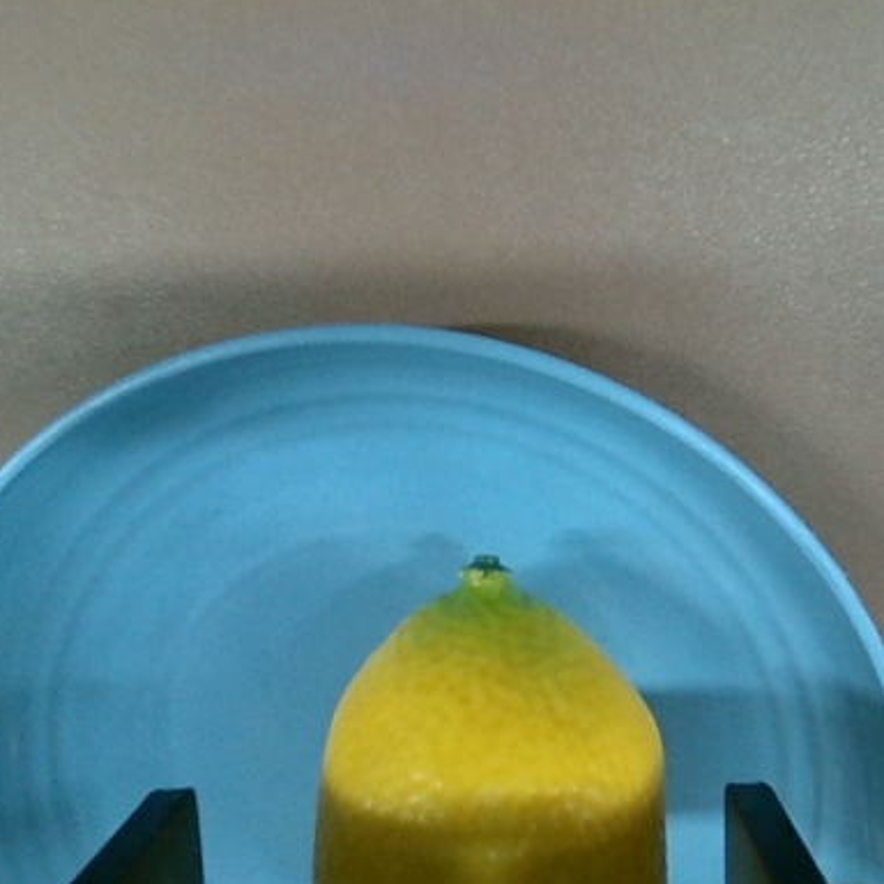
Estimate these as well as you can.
1. Looking from the blue plate at <146, 613> in the image, is the lemon up or down?
down
2. quick one: does the blue plate at <146, 613> move right or left to get to the lemon?
right
